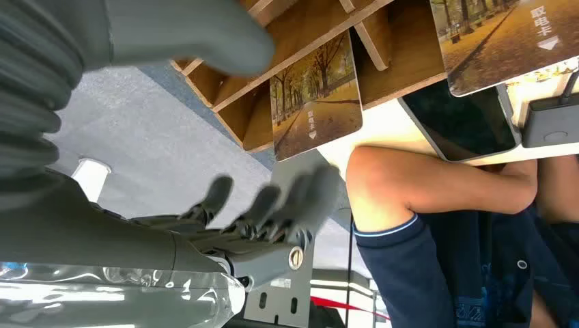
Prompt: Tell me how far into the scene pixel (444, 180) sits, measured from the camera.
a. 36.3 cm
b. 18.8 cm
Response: a.

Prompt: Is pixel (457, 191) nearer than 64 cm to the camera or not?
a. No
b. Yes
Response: b.

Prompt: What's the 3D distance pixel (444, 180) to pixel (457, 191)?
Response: 2.0 cm

